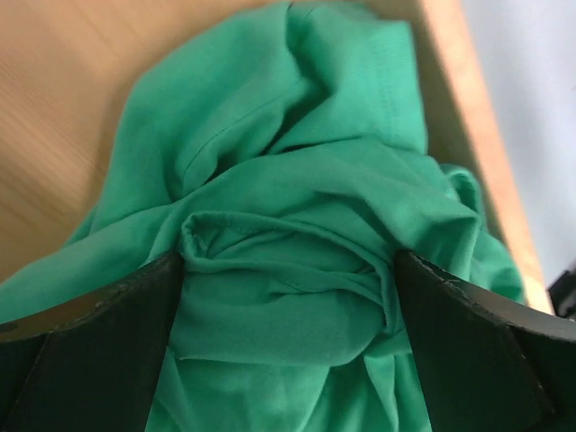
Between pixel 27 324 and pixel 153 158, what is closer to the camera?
pixel 27 324

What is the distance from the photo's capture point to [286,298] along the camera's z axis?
0.14 metres

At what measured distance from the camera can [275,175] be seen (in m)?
0.14

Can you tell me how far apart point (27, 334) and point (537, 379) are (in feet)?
0.31

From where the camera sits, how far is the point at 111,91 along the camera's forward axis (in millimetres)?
149

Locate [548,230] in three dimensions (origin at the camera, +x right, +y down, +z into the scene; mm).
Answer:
(223, 12, 307)

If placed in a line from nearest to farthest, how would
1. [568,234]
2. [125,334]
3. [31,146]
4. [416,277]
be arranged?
[125,334] < [416,277] < [31,146] < [568,234]

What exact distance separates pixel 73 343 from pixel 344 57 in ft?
0.40

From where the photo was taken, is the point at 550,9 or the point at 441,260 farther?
the point at 550,9

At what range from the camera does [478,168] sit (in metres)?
0.18

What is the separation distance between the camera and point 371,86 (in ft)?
0.47

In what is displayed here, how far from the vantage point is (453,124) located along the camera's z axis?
0.17 metres

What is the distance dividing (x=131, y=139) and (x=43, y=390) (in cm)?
9.7

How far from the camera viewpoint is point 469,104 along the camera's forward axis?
16.2 cm

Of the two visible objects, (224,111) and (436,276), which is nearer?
(436,276)

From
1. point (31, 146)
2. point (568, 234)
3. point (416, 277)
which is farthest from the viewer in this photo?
point (568, 234)

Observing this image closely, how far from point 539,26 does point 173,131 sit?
23.9 centimetres

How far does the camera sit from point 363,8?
160mm

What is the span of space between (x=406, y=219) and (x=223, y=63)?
0.294 feet

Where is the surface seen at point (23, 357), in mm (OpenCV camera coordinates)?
(-46, 24, 63)

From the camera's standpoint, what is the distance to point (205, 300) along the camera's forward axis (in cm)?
14.1

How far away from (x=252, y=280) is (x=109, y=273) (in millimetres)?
53

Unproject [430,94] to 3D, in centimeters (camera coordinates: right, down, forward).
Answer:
(6.8, -5.7, 17.1)
